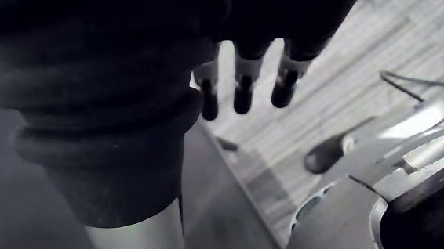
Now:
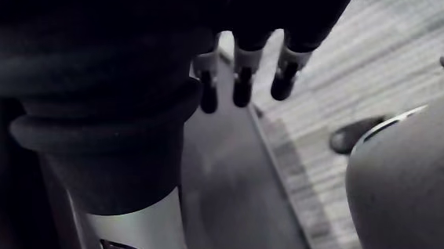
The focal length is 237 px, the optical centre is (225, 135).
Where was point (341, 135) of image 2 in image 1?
[313, 157]
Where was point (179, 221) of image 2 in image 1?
on the gripper
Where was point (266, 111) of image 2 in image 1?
[240, 144]
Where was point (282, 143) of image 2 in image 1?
[261, 172]
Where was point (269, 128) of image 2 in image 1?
[246, 159]
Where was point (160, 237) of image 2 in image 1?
on the gripper
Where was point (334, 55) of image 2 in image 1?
hidden
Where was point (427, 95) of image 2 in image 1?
[380, 108]
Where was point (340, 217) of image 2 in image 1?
hidden
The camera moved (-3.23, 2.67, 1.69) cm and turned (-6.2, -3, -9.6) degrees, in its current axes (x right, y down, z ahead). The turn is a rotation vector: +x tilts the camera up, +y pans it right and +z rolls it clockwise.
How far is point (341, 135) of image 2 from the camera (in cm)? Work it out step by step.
Same point in image 1: (313, 157)
Lens distortion: small
With the camera's turn undone = (313, 157) rotated by (6.2, 3, 9.6) degrees = (324, 147)
Parallax in x = 324 - 341 = -17 px
Pixels from centre = 324 - 225 = 99 px
Depth = (focal length · move right - pixels from centre · move ahead) / parallax = (237 · (-3.23) - 99 · 1.69) / (-17) = (-765.51 - 167.31) / (-17) = -932.82 / (-17) = 54.9 cm
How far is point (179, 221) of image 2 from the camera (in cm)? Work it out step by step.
Same point in image 1: it moves with the camera, so can't triangulate
Estimated depth ≈ 7.9 cm
